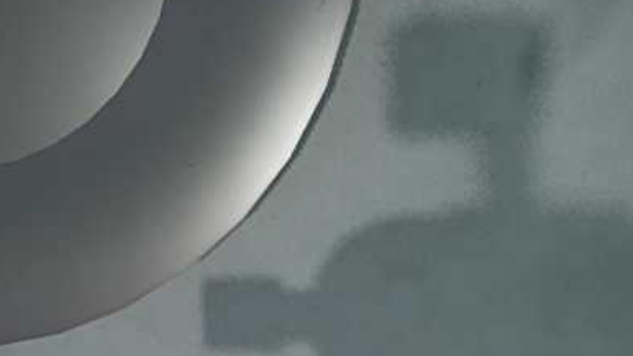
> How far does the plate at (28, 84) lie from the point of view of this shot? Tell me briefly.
The range from the camera to the plate at (28, 84) is 0.178 m.
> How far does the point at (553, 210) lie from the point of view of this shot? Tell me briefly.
The range from the camera to the point at (553, 210) is 0.183 m.
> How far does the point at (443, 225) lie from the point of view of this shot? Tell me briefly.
The range from the camera to the point at (443, 225) is 0.184 m.
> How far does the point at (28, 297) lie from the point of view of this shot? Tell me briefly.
The range from the camera to the point at (28, 297) is 0.176 m.
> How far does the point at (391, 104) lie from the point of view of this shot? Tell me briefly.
The range from the camera to the point at (391, 104) is 0.180 m.
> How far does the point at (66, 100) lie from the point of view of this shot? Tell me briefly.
The range from the camera to the point at (66, 100) is 0.178 m.
